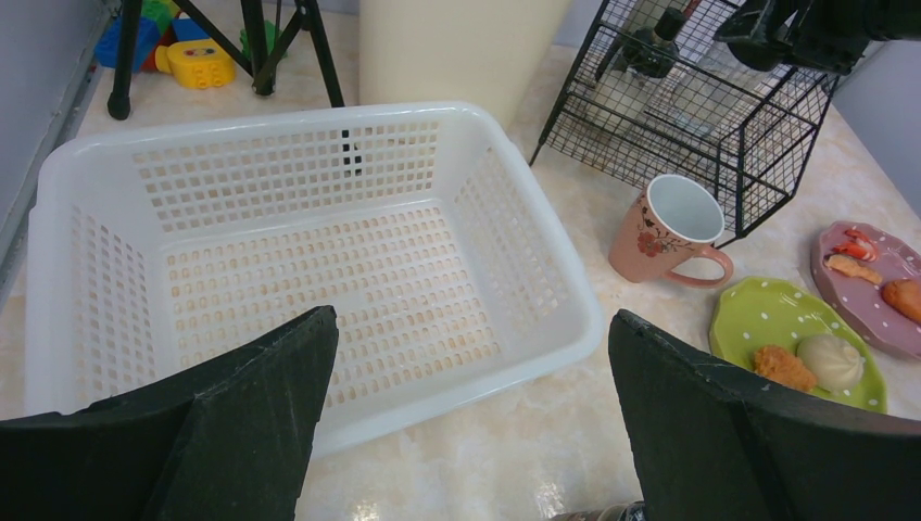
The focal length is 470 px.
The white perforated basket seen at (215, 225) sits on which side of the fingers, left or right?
left

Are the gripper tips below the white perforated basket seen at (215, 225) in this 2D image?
yes

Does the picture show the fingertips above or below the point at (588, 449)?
above

